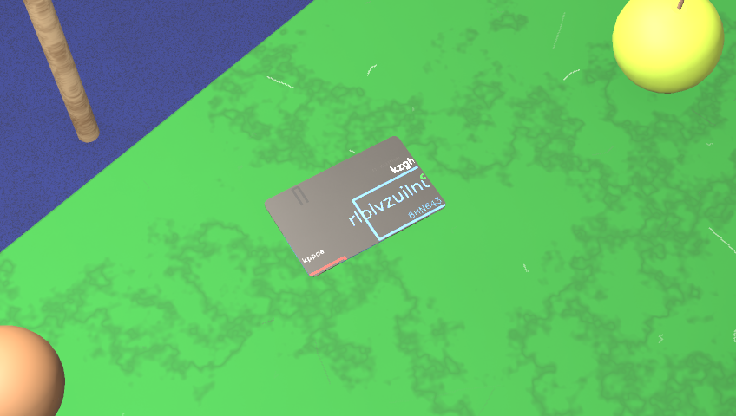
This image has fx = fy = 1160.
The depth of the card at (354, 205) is 0.635m.
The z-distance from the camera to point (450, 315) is 0.604m.
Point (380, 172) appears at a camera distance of 0.645m.
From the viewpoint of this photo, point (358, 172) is 0.645m away.
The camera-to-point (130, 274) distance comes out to 0.615m.
